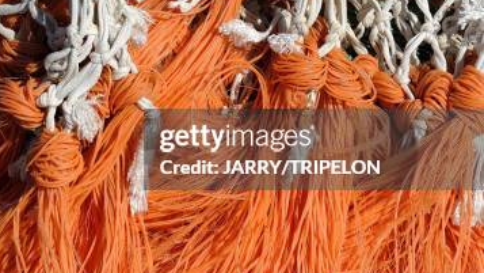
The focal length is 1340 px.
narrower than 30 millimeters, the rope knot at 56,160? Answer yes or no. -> No.
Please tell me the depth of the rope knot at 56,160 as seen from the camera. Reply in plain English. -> From where the picture was taken, the rope knot at 56,160 is about 1307 millimeters away.
